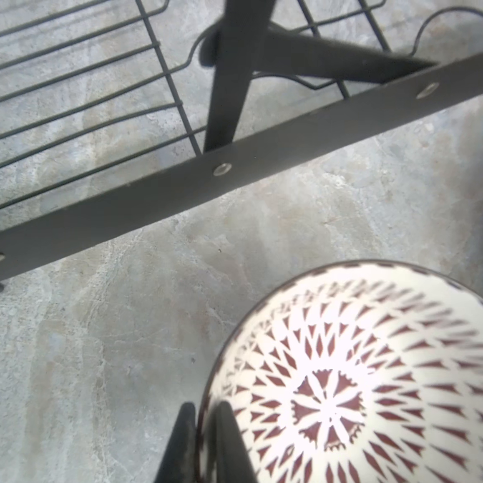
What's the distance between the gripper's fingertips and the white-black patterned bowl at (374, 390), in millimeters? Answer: 88 millimeters
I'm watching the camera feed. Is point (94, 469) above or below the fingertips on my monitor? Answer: Below
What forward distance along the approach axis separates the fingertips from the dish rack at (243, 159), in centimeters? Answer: 5.7 centimeters
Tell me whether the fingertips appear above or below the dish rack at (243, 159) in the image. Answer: Below
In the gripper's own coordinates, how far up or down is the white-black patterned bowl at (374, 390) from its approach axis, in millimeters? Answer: Down by 23 millimeters
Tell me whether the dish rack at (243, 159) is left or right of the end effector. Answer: Right
